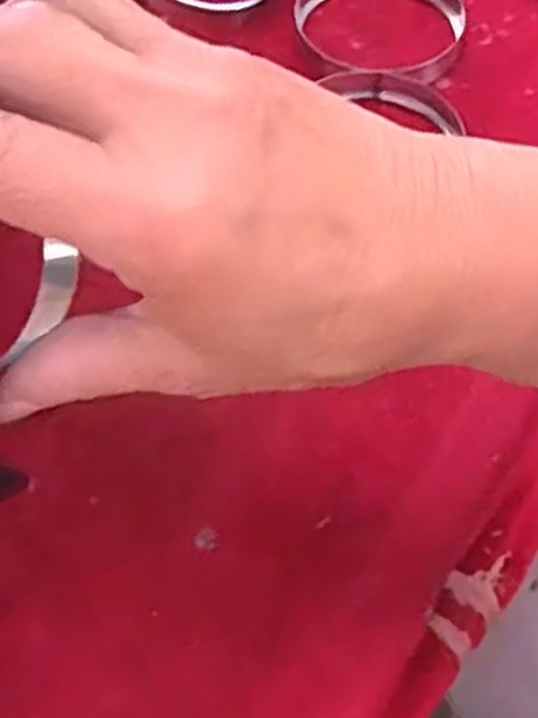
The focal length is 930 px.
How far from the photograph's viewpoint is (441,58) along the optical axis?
380mm

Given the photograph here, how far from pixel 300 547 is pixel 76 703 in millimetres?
72

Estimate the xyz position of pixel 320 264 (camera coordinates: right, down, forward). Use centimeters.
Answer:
(1.0, -1.9, 18.8)

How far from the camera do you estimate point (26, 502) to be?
0.944ft

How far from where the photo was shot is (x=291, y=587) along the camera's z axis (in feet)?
0.876

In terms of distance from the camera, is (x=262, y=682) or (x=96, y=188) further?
(x=262, y=682)

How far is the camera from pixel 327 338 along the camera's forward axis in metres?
0.197

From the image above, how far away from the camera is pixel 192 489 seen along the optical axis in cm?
28.8

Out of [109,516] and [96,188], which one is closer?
[96,188]

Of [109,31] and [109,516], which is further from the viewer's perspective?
[109,516]

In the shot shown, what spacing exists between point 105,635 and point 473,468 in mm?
116

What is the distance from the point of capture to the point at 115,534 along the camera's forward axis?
28.4 centimetres

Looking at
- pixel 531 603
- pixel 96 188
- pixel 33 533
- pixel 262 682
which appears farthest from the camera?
pixel 531 603

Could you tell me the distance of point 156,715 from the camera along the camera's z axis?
0.256m

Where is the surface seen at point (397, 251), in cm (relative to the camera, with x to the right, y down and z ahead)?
(2.7, -2.3, 19.3)

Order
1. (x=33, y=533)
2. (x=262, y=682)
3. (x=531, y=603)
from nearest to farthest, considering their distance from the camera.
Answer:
(x=262, y=682), (x=33, y=533), (x=531, y=603)

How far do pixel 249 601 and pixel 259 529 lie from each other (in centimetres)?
2.1

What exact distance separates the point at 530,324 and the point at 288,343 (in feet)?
0.171

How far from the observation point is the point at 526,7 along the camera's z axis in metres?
0.396

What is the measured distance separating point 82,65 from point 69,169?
23mm

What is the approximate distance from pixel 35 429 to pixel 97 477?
0.026m

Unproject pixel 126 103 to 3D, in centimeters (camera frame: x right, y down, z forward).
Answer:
(-2.8, -5.0, 18.0)

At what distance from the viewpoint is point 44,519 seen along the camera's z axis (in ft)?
0.938
